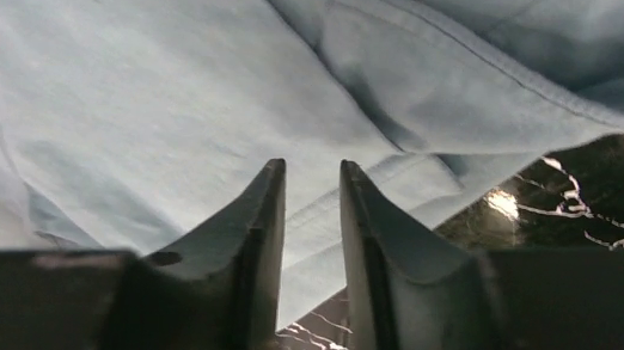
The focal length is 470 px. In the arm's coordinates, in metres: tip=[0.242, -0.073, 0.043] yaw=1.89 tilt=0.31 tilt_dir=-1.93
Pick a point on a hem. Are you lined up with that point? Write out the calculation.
Hem: pixel (324, 213)
Where the gripper would land: (330, 115)
Gap right in the picture: about -0.003 m
Gap up in the picture: about -0.061 m
Picture right, in the arm's axes = (cos(yaw), sin(yaw)) = (cos(1.89), sin(1.89)) = (-0.314, 0.949)
Picture up, in the arm's axes = (-sin(yaw), cos(yaw)) = (-0.949, -0.314)
Move = gap right * picture right + gap up * picture up = -0.003 * (-0.314, 0.949) + (-0.061) * (-0.949, -0.314) = (0.059, 0.016) m
New position = tip + move = (0.242, -0.073) + (0.059, 0.016) = (0.301, -0.057) m
Length of the move = sqrt(0.059^2 + 0.016^2) = 0.061 m
Lined up (within 0.02 m)? 0.061 >= 0.02, so no
